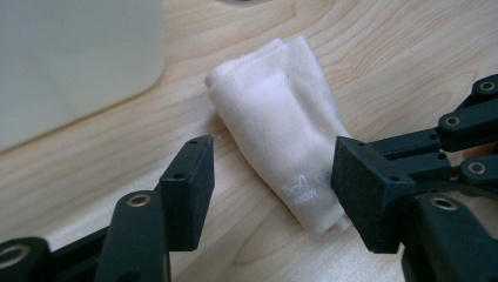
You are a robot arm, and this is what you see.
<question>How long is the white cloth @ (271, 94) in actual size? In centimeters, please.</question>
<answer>It comes to about 9.3 cm.</answer>
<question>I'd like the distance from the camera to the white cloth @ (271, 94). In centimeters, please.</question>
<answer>It's roughly 11.8 cm from the lens.</answer>
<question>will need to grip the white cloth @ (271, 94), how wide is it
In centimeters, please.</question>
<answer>4.8 cm</answer>
